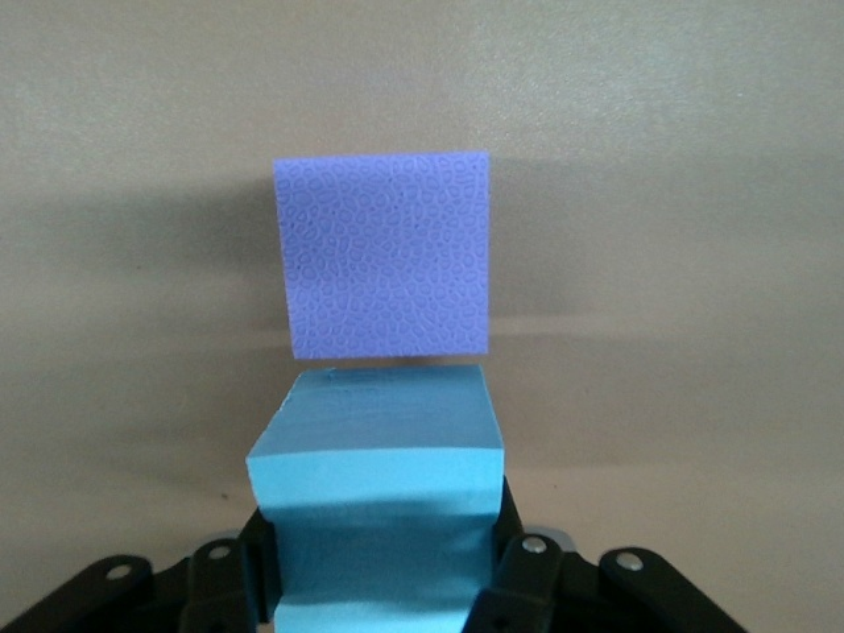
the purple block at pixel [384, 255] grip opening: 6 centimeters
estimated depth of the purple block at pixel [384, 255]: 15 centimeters
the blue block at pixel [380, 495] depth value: 12 centimeters
